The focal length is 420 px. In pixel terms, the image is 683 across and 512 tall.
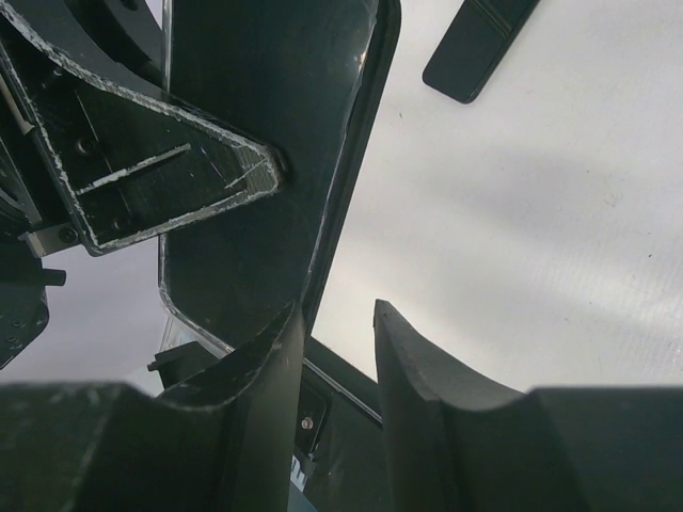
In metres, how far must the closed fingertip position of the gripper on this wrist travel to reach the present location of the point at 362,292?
0.309

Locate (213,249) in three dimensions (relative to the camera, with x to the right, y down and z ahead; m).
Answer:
(-0.051, -0.005, 0.165)

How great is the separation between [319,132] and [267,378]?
0.244 feet

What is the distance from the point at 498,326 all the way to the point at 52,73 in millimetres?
336

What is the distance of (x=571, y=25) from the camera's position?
33.8cm

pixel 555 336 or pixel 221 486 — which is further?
pixel 555 336

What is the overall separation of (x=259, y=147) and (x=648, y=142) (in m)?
0.299

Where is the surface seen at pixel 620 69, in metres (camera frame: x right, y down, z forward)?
(0.210, -0.145, 0.311)

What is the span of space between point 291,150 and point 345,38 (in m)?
0.036

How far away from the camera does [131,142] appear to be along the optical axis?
14.8cm

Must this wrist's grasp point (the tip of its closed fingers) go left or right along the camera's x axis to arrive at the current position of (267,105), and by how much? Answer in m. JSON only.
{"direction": "left", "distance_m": 0.022}

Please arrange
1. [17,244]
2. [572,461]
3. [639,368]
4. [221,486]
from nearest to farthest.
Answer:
1. [572,461]
2. [221,486]
3. [17,244]
4. [639,368]

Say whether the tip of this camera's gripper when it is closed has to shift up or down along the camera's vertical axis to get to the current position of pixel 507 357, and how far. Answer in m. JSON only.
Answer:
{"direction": "down", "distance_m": 0.062}

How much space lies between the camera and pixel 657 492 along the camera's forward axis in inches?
1.14

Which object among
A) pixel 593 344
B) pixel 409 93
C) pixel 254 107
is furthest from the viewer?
pixel 409 93

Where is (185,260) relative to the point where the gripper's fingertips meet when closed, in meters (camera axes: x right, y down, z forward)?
(-0.065, -0.018, 0.027)

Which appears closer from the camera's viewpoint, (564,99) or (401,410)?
(401,410)

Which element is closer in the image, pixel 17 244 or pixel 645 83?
pixel 17 244

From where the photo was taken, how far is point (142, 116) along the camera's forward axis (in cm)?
14.2

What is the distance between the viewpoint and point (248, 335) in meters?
0.168

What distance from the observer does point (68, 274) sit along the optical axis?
0.631 meters

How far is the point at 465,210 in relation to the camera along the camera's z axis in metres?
0.385

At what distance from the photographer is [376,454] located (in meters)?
0.418

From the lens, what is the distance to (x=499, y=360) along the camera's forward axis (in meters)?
0.349

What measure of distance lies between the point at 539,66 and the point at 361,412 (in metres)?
0.368

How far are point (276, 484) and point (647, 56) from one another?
37.5 cm

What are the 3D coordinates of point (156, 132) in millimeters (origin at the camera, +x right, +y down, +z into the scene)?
(-64, -44, 141)
